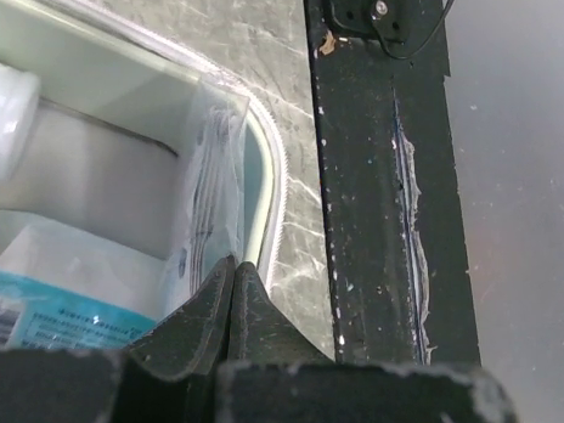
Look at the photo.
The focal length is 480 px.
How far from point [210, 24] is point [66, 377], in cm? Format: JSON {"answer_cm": 27.1}
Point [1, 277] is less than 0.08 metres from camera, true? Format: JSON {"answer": false}
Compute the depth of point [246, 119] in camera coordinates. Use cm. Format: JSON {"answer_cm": 18.4}
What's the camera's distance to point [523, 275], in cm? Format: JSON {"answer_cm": 37.9}
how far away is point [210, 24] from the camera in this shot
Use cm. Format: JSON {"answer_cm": 27.4}
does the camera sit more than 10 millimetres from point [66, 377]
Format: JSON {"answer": true}
